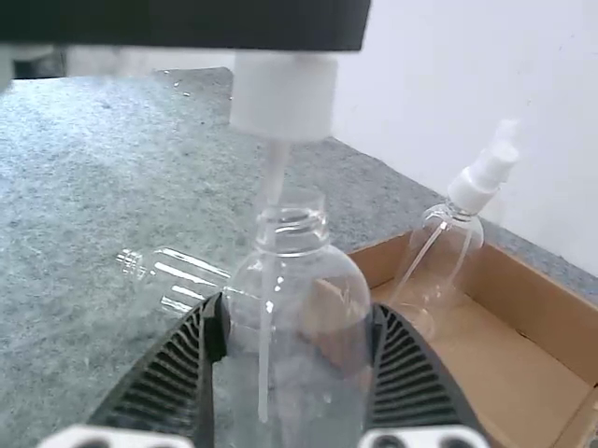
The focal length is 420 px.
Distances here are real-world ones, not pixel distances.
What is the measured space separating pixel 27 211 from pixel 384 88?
1.352 feet

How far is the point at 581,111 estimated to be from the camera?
15.94 inches

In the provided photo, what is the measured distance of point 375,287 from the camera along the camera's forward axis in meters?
0.343

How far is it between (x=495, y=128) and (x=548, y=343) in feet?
0.800

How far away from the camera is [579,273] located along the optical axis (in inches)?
16.95

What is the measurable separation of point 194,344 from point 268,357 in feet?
0.081

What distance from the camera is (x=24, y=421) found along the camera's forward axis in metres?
0.207

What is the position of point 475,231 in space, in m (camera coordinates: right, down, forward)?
(0.103, 0.004, 0.261)

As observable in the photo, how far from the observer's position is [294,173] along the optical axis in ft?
1.610

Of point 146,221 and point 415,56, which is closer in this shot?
point 146,221

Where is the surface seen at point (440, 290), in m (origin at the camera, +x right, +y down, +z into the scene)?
(0.102, 0.051, 0.325)

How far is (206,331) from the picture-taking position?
11.7 centimetres

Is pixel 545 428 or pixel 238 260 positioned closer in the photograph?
pixel 545 428

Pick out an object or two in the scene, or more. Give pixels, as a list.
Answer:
- clear open bottle (289, 327)

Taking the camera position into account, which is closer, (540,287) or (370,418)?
(370,418)

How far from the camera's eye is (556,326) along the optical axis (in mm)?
306

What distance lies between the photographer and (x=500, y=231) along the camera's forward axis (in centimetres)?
47.5

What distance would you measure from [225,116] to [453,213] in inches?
16.50
